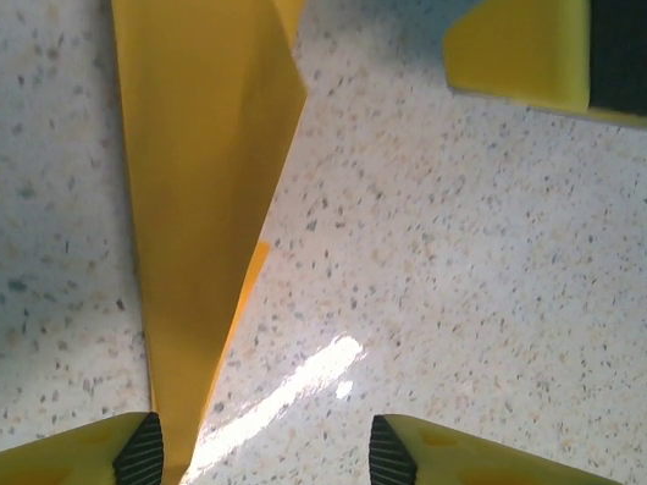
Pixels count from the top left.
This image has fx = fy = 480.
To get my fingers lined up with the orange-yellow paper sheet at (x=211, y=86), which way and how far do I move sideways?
Left 1.7 cm
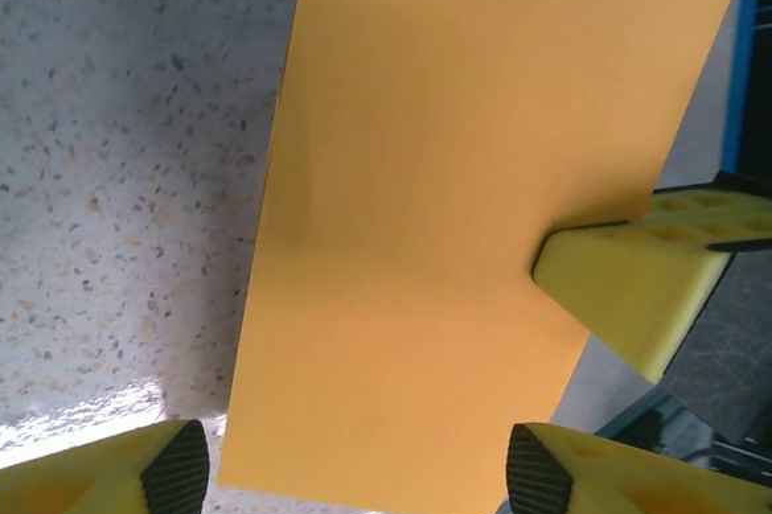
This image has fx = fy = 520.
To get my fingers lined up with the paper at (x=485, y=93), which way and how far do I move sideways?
Right 3.0 cm
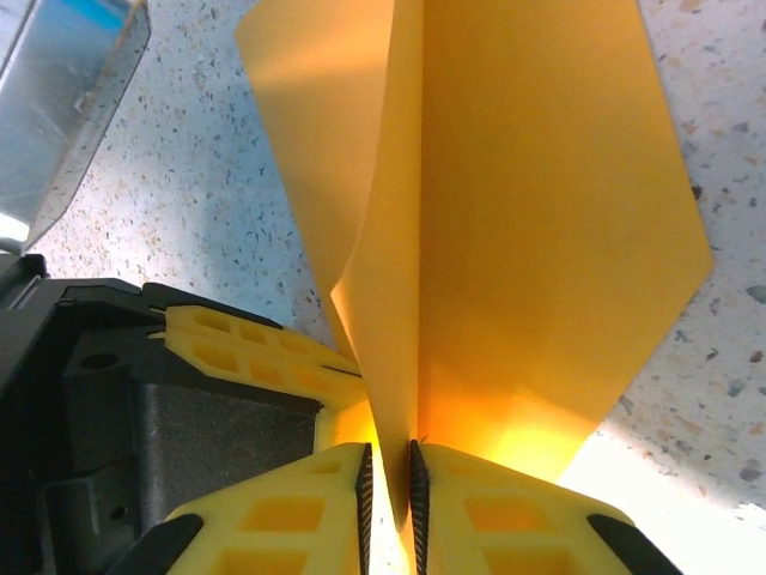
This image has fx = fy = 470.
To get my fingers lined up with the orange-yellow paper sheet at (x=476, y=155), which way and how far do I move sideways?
Right 1.9 cm
